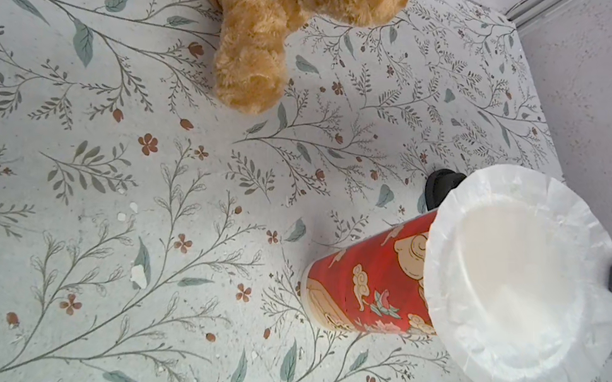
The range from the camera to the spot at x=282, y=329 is thirty-five centimetres.
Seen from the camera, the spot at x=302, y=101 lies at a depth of forty-three centimetres.
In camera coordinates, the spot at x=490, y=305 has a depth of twenty-four centimetres.
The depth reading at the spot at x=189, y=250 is thirty-two centimetres.
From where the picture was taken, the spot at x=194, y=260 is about thirty-two centimetres away.
